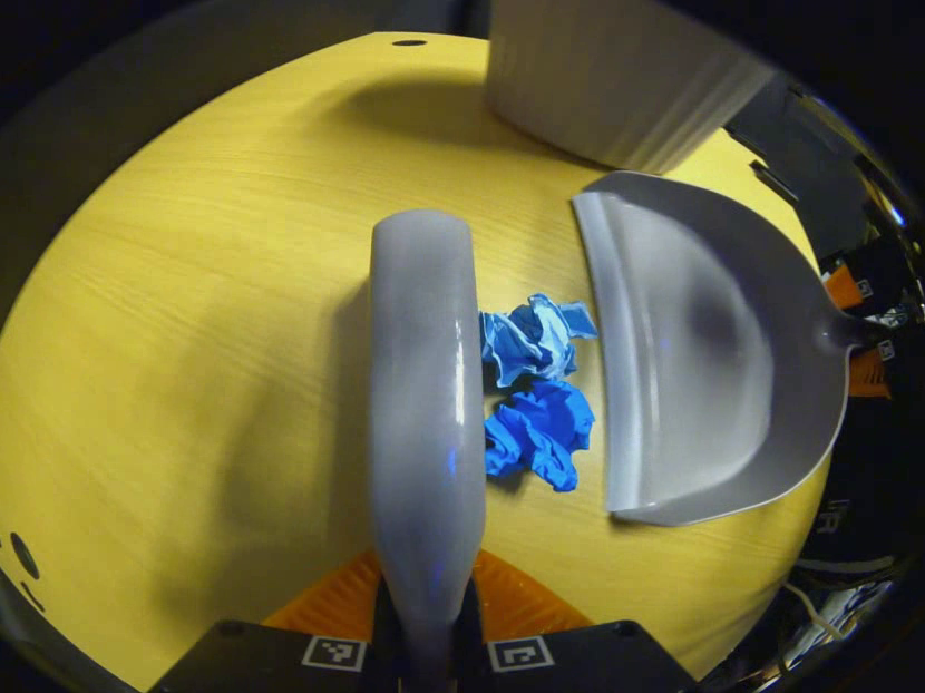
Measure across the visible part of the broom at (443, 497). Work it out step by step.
Actual size ≈ 3.5 cm
Edge pixels: (369, 497), (485, 497)
Size in the image = 485 - 369 = 116 px
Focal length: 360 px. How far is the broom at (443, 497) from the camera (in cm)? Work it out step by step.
Depth = focal length × actual size / size in the image = 360 × 3.5 / 116 = 10.9 cm
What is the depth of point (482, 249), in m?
0.171
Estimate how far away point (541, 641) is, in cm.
6.6
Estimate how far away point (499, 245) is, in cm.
17.2
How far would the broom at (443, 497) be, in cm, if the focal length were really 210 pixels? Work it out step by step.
Depth = focal length × actual size / size in the image = 210 × 3.5 / 116 = 6.3 cm
